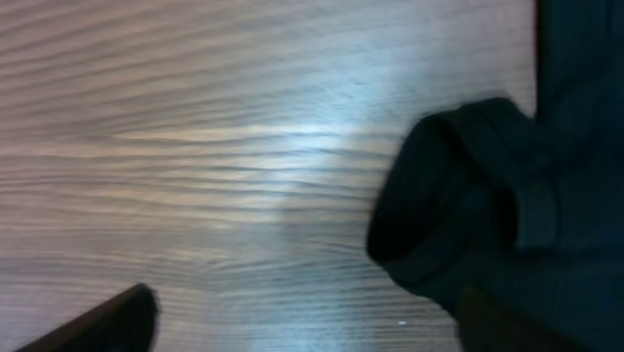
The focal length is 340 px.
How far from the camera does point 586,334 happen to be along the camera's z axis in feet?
0.544

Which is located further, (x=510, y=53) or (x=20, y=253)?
(x=20, y=253)

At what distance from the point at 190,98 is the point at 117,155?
56 millimetres

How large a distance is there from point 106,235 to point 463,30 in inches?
8.78

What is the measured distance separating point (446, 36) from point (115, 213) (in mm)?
203

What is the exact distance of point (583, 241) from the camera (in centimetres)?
15.1

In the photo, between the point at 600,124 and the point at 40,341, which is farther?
the point at 600,124

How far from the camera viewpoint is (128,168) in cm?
19.3

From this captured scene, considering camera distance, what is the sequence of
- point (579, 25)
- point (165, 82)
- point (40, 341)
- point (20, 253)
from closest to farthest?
point (40, 341) → point (579, 25) → point (165, 82) → point (20, 253)

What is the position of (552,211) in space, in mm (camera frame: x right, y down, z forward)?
(105, 15, 149)

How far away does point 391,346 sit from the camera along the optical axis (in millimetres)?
182

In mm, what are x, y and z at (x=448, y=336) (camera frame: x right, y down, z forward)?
(71, 84, 177)

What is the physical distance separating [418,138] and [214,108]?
10.7 cm

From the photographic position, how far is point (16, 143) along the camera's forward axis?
7.93 inches

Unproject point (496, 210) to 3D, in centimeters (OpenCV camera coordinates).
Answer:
(8.6, 1.6, 16.0)

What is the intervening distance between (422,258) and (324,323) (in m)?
0.066

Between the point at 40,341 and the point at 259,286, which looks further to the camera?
the point at 259,286

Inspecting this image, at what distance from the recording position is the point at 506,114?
0.492 ft

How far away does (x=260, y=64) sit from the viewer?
177 mm

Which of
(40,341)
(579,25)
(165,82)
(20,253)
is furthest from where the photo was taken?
(20,253)

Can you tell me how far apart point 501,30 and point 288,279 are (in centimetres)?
16.3

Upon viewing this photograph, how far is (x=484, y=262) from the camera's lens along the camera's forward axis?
16.3 centimetres

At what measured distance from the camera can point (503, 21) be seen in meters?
0.160
